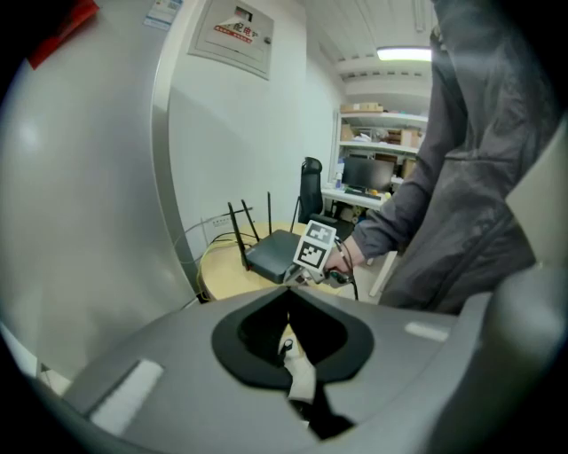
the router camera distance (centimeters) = 46.2
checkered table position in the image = can't see any checkered table
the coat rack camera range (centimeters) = not visible
